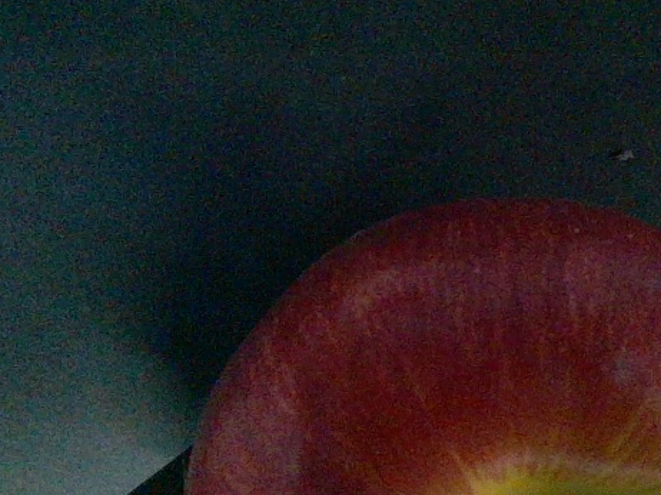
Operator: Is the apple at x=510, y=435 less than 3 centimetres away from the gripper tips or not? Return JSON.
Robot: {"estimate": false}
